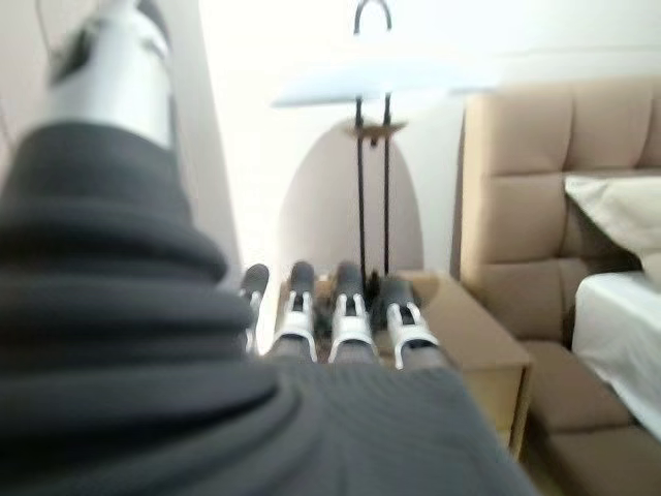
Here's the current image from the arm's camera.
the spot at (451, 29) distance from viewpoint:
714 mm
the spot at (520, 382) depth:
533 mm
